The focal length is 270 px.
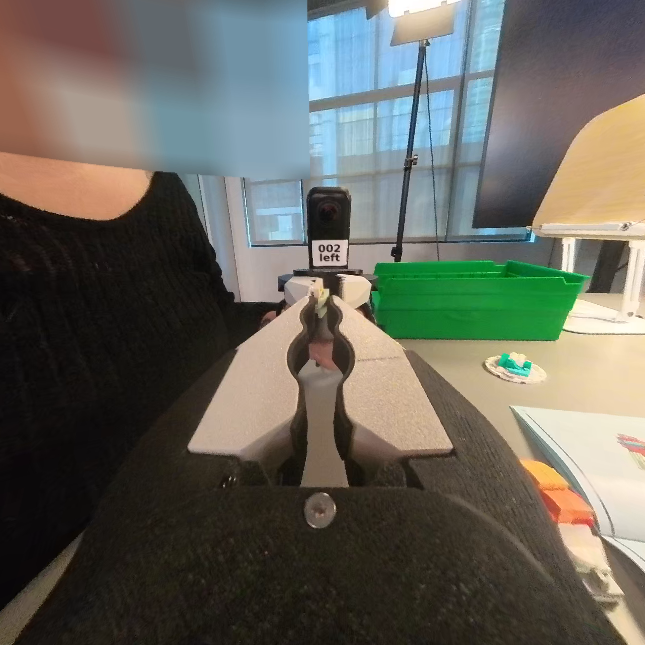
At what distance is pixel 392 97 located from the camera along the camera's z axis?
8.263 feet

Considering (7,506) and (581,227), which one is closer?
(7,506)

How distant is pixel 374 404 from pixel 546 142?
5.634 feet

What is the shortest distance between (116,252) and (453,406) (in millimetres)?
250

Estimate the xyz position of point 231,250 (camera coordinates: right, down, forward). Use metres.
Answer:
(-1.113, -0.883, 3.316)

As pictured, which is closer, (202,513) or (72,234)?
(202,513)

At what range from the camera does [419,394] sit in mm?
78

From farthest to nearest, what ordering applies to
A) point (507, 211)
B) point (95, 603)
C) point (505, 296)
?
1. point (507, 211)
2. point (505, 296)
3. point (95, 603)

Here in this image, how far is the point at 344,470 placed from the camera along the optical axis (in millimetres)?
209

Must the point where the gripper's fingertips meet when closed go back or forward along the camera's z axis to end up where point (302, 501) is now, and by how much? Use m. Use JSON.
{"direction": "back", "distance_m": 0.102}

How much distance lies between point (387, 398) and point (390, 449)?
0.61 inches

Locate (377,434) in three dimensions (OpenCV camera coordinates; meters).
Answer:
(0.014, 0.028, 0.068)

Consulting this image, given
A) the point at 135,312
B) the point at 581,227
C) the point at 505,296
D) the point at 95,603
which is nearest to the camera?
the point at 95,603

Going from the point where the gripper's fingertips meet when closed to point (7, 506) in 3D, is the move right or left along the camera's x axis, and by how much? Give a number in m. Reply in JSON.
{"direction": "left", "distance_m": 0.160}

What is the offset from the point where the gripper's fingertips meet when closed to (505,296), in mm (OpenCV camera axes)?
(270, -24, 246)

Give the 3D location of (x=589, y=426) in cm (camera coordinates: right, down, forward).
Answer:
(23.5, 9.2, 23.9)

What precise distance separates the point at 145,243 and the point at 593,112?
176.9 centimetres

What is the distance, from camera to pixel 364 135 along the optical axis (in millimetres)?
2678

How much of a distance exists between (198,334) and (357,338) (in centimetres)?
22.4

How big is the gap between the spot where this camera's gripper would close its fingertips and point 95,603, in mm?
130

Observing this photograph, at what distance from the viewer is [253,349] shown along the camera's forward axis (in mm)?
96

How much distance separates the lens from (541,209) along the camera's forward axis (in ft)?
2.06

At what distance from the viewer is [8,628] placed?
13.1cm

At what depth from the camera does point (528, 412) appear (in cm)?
26.4

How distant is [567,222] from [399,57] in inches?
112.61

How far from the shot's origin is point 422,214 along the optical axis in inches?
107.87
